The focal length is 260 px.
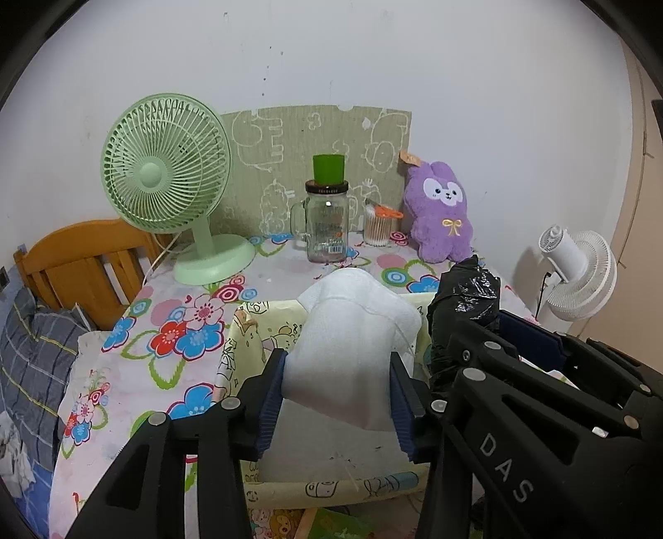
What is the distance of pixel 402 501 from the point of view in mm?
155

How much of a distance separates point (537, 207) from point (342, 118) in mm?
613

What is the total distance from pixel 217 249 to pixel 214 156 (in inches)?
8.60

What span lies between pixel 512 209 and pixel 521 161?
0.144 metres

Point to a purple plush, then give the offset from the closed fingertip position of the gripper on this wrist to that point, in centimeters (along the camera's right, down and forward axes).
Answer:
[441,210], offset (20.3, -18.4, 30.5)

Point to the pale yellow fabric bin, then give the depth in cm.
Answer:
(245, 345), 19.8 cm

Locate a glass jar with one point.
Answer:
(325, 225)

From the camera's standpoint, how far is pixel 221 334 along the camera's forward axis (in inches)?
12.39

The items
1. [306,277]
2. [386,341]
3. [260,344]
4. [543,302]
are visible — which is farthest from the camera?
[543,302]

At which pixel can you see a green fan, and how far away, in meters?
(166, 173), 0.252 meters

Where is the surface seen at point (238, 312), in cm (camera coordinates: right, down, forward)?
(-7.9, 1.9, 20.0)

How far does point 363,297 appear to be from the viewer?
133 millimetres

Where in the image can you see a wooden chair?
[83,265]

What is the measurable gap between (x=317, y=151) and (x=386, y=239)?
0.232 m

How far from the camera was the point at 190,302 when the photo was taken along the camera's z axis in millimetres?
367

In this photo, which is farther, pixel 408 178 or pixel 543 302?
pixel 543 302

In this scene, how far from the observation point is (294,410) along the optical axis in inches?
8.95

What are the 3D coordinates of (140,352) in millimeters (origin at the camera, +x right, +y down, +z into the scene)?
(-271, 88, 274)

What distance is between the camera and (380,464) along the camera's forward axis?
0.183m

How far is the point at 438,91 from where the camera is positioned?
15.29 inches

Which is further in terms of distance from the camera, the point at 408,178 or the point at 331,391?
the point at 408,178

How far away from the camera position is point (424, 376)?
0.209 m

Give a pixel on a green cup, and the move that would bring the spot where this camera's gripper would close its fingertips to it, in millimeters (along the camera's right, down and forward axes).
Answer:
(329, 168), offset (-7, -226, 240)
